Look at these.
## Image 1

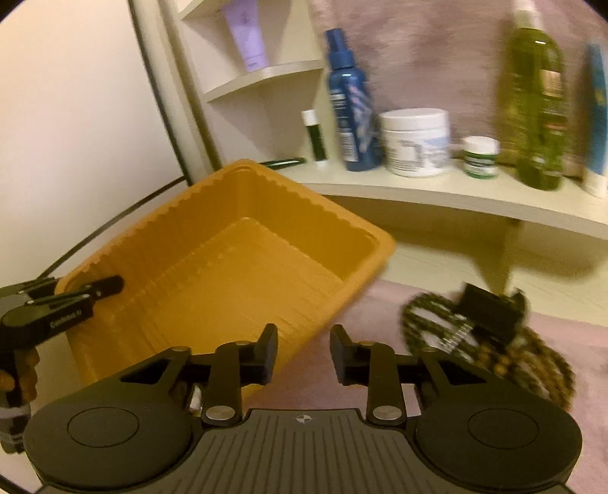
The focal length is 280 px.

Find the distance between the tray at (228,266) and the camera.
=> Around 31.5 centimeters
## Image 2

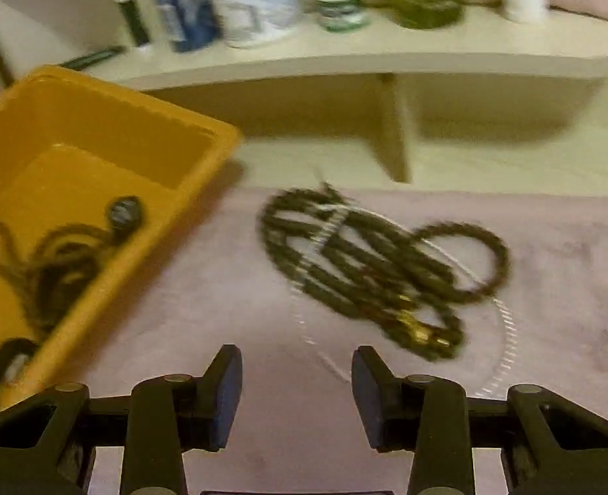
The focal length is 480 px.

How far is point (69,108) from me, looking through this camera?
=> Around 37.8 centimeters
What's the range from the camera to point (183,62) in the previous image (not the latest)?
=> Around 39.8 centimeters
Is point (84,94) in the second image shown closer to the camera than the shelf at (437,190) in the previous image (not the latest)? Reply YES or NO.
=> NO
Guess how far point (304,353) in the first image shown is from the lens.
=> Around 23.5 centimeters
